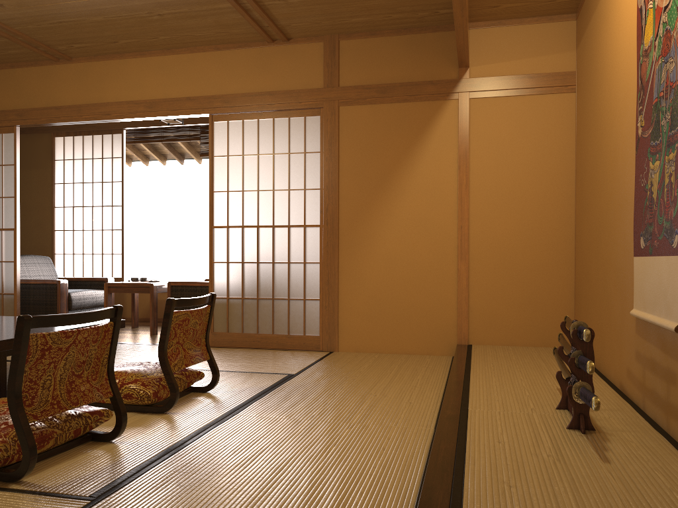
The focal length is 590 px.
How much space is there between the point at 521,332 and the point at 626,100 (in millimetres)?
1997

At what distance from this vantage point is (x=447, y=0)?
157 inches

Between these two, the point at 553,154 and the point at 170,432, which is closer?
the point at 170,432

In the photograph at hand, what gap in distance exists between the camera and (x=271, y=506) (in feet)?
5.67

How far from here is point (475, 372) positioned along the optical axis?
131 inches

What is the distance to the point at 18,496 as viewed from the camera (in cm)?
179

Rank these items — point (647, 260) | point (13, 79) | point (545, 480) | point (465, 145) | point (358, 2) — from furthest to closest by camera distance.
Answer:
point (13, 79), point (465, 145), point (358, 2), point (647, 260), point (545, 480)

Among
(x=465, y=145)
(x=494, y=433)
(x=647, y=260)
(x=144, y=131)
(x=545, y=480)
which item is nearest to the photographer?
(x=545, y=480)

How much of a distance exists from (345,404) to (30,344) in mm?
1530

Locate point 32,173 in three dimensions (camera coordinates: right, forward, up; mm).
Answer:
(-3783, 7252, 1139)

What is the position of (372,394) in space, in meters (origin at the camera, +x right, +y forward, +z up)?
(0.18, 3.17, -0.70)

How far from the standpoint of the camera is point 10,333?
2.94 m

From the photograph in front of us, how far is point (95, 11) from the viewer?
420 cm

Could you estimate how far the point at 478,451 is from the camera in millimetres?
1943

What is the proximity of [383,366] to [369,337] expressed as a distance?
598mm

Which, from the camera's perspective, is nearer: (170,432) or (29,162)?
(170,432)

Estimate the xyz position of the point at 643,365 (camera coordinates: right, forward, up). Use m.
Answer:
(1.29, 2.48, -0.42)

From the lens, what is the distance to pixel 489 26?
14.3 ft

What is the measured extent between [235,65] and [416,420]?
3.41 metres

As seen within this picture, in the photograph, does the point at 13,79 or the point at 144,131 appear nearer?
the point at 13,79

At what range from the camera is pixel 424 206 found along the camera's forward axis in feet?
14.7

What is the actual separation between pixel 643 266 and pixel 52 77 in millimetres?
5005

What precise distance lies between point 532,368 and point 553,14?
2.57 m
